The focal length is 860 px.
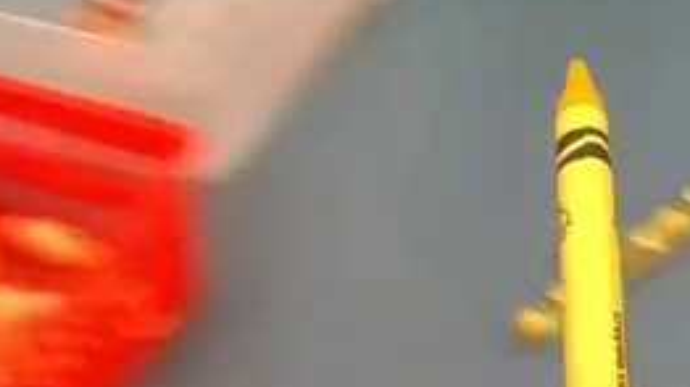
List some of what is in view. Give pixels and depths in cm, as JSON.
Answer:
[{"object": "yellow crayon", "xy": [588, 267], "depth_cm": 10.8}]

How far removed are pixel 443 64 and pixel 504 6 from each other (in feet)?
0.147

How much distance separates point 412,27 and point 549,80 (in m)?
0.065

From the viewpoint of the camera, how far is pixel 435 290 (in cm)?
26.1

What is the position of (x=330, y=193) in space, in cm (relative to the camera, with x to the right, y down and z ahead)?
(-0.4, 0.1, 29.8)

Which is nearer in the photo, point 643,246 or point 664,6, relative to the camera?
point 643,246

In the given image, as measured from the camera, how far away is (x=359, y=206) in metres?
0.291

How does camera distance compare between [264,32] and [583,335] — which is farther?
[264,32]

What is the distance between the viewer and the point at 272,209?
0.975 ft

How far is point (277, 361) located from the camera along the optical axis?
0.827 ft

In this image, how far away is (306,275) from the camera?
0.898 feet

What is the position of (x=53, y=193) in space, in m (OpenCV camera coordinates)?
(-0.089, 0.001, 0.286)

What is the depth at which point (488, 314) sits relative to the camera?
9.89 inches

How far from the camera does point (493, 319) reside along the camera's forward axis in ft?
0.818

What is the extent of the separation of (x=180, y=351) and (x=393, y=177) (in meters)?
0.092

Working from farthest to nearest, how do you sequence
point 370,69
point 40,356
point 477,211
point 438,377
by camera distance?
point 370,69, point 477,211, point 438,377, point 40,356

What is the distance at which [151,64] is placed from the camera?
26.5 centimetres

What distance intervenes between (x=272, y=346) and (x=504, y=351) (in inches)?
2.70
